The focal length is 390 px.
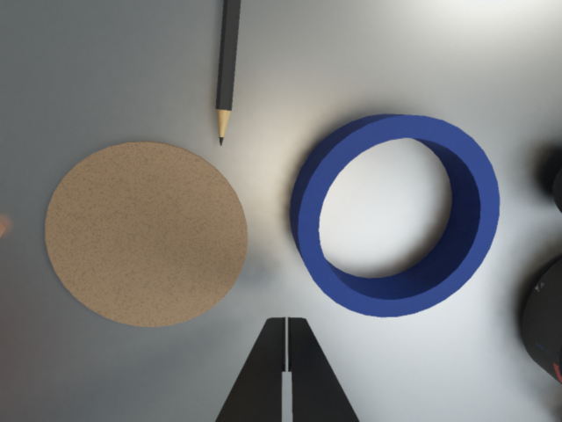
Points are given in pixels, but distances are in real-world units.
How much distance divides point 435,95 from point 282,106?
74 mm

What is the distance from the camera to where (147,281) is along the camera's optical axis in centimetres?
18.6

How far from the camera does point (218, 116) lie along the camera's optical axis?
0.170 metres

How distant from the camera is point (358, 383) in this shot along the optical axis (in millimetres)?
224

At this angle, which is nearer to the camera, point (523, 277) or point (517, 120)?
point (517, 120)

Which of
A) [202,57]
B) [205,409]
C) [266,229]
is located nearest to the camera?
[202,57]

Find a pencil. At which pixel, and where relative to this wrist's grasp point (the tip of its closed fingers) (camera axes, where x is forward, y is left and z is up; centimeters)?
(226, 63), offset (-1.3, 2.5, 11.2)

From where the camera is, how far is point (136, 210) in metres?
0.177

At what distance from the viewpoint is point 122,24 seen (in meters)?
0.160

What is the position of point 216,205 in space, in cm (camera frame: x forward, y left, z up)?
(18.1, 3.0, 0.3)

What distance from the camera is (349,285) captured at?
18.3 cm

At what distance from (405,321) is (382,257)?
0.043m

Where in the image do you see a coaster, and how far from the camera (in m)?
[146, 234], 0.180 m

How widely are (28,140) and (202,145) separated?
74mm

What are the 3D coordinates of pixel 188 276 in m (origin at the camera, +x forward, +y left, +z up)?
(0.188, 0.045, -0.032)

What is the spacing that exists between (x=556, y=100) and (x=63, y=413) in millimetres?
301

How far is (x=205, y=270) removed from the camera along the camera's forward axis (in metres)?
0.189

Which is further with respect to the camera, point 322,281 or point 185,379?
point 185,379

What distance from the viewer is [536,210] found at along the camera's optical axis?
0.685ft
